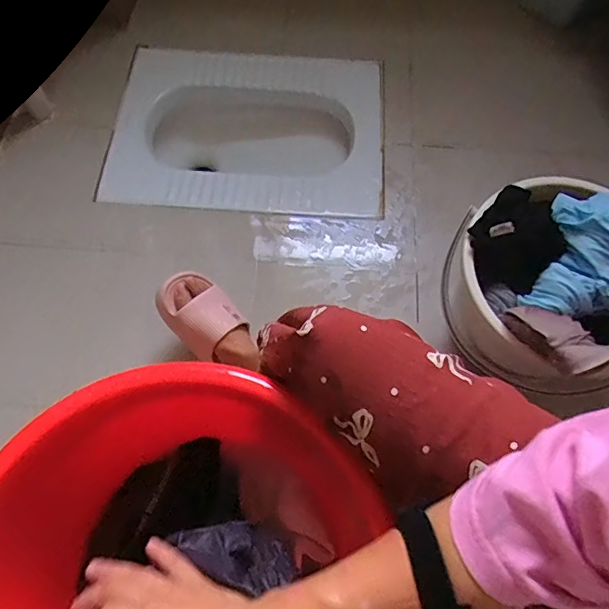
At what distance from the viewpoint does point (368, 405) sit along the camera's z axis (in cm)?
36.6

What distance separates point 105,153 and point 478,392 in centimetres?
91.1

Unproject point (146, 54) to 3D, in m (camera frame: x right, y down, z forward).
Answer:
(-0.359, -0.565, 1.095)

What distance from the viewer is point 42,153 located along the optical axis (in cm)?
97.5

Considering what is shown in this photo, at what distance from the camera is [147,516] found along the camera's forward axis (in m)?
0.569

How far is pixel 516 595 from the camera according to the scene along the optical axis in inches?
10.93

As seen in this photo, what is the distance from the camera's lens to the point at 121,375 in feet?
1.485

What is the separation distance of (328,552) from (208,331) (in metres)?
0.344

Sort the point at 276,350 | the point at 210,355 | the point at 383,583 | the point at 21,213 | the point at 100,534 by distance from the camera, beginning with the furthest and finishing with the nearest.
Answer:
the point at 21,213
the point at 210,355
the point at 100,534
the point at 276,350
the point at 383,583

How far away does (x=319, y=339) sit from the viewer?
38.3 cm

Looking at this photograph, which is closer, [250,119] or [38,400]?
[38,400]

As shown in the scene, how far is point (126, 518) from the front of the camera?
0.558 metres

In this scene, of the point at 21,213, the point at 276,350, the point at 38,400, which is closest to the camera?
the point at 276,350

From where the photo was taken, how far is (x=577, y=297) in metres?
0.588

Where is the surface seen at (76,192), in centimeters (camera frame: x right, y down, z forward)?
(-45.1, -22.1, 95.8)

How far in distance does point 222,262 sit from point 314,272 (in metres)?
0.171

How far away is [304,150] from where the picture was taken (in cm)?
112.3

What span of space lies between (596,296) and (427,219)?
384 millimetres

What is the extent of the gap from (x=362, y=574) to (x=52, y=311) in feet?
2.429

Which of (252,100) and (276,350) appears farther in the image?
(252,100)

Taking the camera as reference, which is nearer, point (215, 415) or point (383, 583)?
point (383, 583)

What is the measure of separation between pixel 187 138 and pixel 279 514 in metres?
0.891

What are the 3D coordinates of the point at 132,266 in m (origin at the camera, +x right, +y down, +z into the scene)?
(-0.312, -0.068, 0.878)
